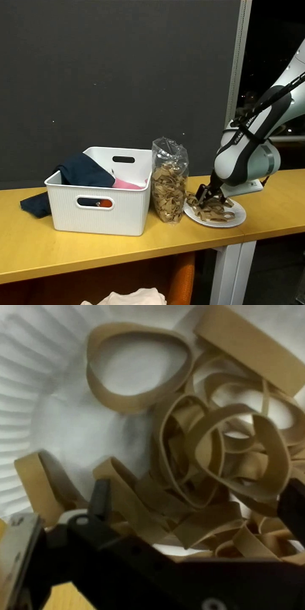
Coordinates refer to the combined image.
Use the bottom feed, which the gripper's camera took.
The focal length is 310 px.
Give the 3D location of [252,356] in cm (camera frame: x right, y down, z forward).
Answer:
(3.8, -3.9, 12.1)

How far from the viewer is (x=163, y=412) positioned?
135mm

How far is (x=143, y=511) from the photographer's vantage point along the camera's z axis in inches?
6.46

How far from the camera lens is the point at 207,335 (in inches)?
4.68

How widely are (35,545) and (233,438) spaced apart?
98 millimetres

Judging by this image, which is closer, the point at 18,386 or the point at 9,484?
the point at 18,386

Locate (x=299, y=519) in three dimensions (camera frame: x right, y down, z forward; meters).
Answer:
(0.067, 0.029, 0.144)

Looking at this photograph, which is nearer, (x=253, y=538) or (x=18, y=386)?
(x=18, y=386)

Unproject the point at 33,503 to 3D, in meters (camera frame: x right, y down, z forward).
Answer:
(-0.062, 0.024, 0.160)

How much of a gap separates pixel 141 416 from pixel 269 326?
0.227 feet

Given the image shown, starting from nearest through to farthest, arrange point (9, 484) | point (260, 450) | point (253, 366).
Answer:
point (253, 366), point (260, 450), point (9, 484)

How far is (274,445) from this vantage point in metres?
0.136

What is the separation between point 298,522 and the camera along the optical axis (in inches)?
5.75

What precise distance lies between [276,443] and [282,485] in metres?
0.020

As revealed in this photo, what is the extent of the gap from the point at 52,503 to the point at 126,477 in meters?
0.041

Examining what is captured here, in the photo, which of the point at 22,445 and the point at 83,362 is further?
the point at 22,445

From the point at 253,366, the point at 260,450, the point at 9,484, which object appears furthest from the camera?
the point at 9,484

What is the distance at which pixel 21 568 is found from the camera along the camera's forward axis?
8.8 centimetres

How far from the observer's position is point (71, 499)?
0.172 meters

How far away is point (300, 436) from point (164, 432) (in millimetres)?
62

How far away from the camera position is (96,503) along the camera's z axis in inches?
5.07

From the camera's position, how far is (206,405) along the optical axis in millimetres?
137

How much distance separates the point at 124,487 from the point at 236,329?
9.1cm
